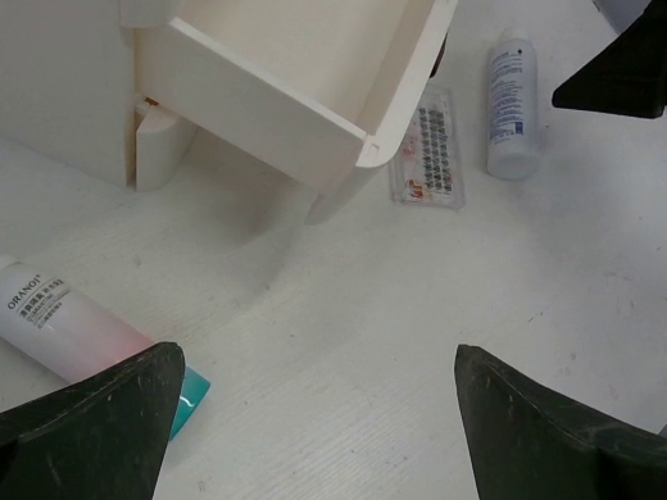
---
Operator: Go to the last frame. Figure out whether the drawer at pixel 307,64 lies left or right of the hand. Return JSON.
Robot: {"result": "left"}
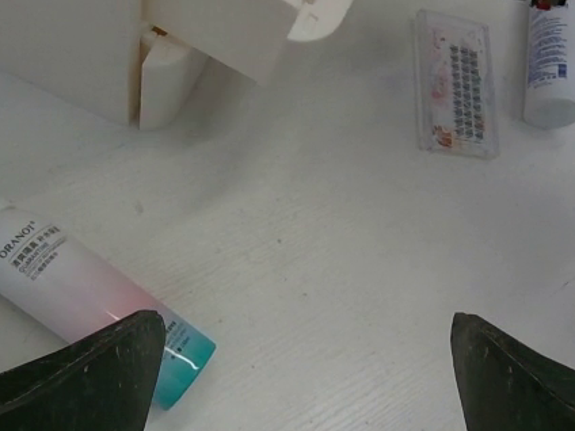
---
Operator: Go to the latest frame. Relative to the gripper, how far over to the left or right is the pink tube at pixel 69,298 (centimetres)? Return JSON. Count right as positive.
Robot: {"right_cm": -12.0}
